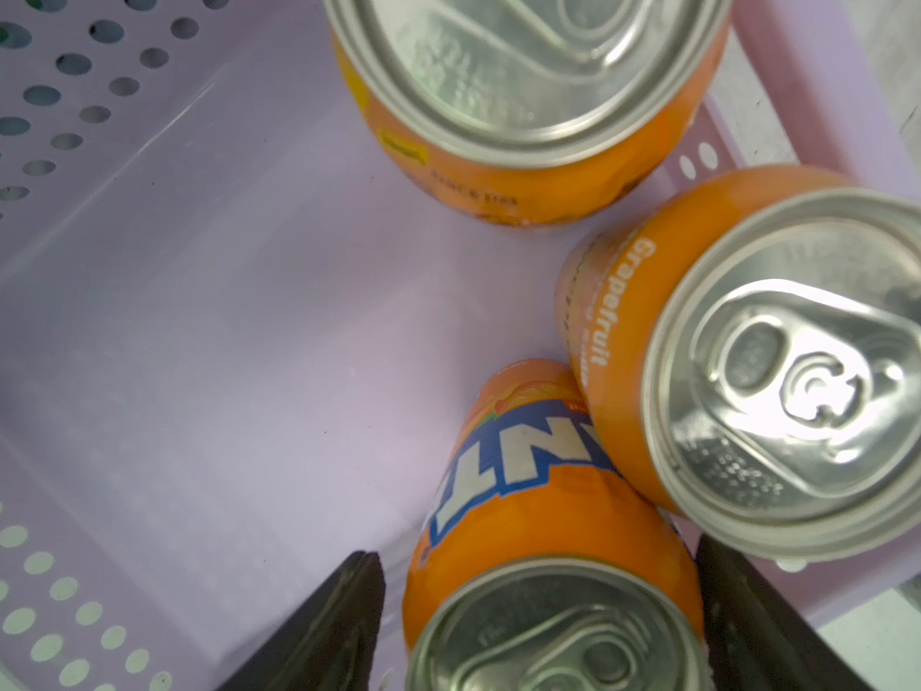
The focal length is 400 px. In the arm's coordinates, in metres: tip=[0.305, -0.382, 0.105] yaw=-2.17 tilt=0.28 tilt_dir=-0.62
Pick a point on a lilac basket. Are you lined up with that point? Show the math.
Lilac basket: pixel (224, 328)
Going straight down, the gripper lands at: (511, 563)
Offset right in the picture ≈ -0.121 m
Offset up in the picture ≈ 0.041 m
Picture right, in the arm's axes = (cos(yaw), sin(yaw)) = (cos(-2.17), sin(-2.17)) = (-0.564, -0.826)
Picture up, in the arm's axes = (-sin(yaw), cos(yaw)) = (0.826, -0.564)
Move = offset right × picture right + offset up × picture up = -0.121 × (-0.564, -0.826) + 0.041 × (0.826, -0.564) = (0.102, 0.077) m
Goal = tip + move = (0.305, -0.382) + (0.102, 0.077) = (0.407, -0.305) m
Distance to move = √(0.102² + 0.077²) = 0.128 m
Lined up (within 0.02 m)? 0.128 ≥ 0.02, so no
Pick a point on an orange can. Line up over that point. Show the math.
Orange can: pixel (529, 98)
Going straight down, the gripper lands at: (511, 563)
Offset right in the picture ≈ 0.003 m
Offset up in the picture ≈ 0.088 m
Picture right, in the arm's axes = (cos(yaw), sin(yaw)) = (cos(-2.17), sin(-2.17)) = (-0.564, -0.826)
Picture up, in the arm's axes = (-sin(yaw), cos(yaw)) = (0.826, -0.564)
Move = offset right × picture right + offset up × picture up = 0.003 × (-0.564, -0.826) + 0.088 × (0.826, -0.564) = (0.071, -0.052) m
Goal = tip + move = (0.305, -0.382) + (0.071, -0.052) = (0.376, -0.434) m
Distance to move = √(0.071² + (-0.052)²) = 0.088 m
Lined up before moving (within 0.02 m)? 0.088 ≥ 0.02, so no
